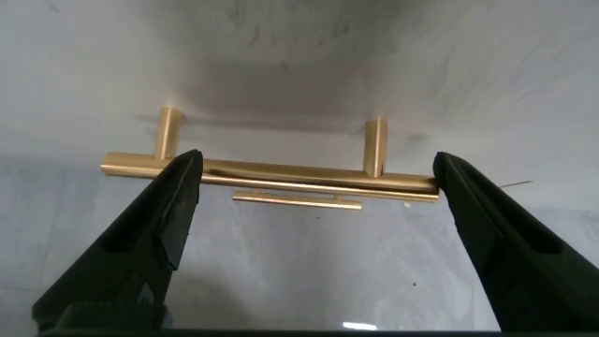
Prompt: How much distance separates the camera from pixel (212, 280) (cm)?
Response: 54.1 cm

Prompt: How far apart, point to point, are pixel (445, 234) and pixel (266, 311) (cm)?
Response: 33.3 cm

Prompt: Looking at this photo, what's the depth of pixel (396, 222) (cm)?
Response: 52.7 cm

Prompt: At what distance from the camera does pixel (445, 234) appear (cm)?
Response: 51.8 cm

Prompt: Tell me the distance from the camera to pixel (399, 306). (in cm)
Response: 50.9 cm

Prompt: Pixel (266, 311) — depth (cm)?
Response: 52.6 cm

